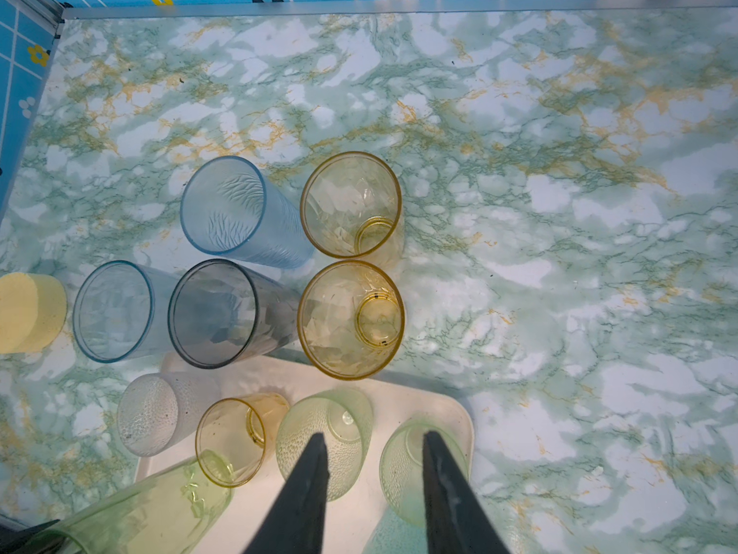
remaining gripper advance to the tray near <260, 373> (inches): 9
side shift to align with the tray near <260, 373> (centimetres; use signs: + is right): -13
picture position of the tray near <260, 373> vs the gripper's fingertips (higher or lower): higher
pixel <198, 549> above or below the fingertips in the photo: below
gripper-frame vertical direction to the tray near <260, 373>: down
